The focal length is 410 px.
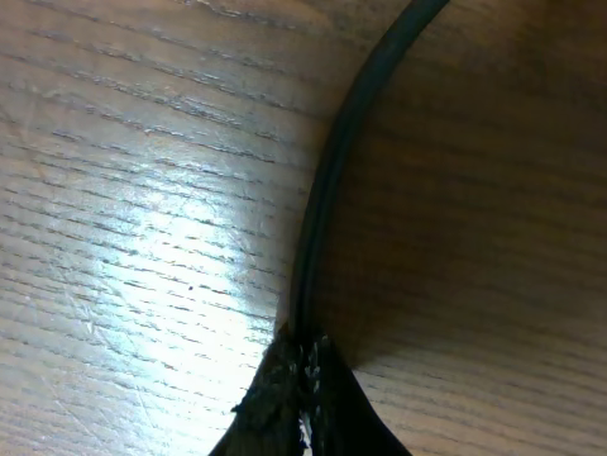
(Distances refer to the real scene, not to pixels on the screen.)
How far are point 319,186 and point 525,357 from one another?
6.2 cm

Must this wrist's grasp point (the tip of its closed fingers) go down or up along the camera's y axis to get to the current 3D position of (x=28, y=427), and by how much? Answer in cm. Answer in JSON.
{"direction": "down", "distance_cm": 2.1}

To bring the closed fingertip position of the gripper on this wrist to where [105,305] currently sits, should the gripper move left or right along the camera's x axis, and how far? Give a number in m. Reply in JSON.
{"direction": "left", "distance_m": 0.044}

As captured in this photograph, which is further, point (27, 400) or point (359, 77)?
point (27, 400)

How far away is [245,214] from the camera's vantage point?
8.6cm

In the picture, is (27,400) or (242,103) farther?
(27,400)

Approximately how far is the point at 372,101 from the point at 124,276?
0.217ft

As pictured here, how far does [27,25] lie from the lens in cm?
7.5

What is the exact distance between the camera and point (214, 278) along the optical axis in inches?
3.59

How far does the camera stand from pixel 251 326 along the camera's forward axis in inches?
3.75

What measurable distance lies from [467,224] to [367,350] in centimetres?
3.6

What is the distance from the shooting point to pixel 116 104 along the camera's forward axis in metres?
0.079

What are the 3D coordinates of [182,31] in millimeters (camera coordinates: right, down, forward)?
(-22, -36, 74)

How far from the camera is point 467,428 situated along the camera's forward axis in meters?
0.102

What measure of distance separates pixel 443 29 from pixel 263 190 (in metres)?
0.044

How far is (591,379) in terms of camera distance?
95 millimetres

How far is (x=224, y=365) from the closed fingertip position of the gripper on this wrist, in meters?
0.017

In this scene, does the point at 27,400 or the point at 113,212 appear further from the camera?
the point at 27,400

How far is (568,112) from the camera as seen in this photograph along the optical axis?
7.5cm

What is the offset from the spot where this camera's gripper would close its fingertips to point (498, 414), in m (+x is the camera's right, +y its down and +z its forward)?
(0.050, 0.011, 0.005)

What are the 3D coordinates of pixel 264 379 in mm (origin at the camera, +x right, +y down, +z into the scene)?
(-7, 29, 78)

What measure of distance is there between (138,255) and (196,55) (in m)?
0.044

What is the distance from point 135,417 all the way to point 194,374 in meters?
0.023

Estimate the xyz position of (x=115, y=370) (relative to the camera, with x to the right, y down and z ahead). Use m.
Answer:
(-0.048, 0.036, 0.103)

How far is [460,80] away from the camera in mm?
74
